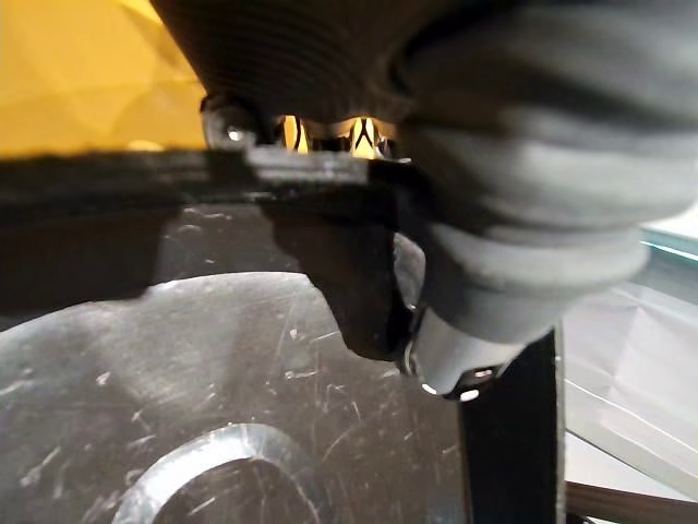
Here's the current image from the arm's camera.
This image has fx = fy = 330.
1. Where along the depth axis is point x=145, y=193, counting from the camera? (in inches) Leave out the unit.
2.6
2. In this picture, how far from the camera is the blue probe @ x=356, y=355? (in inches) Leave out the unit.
Not found
3. Point to a black housing.
x=164, y=381
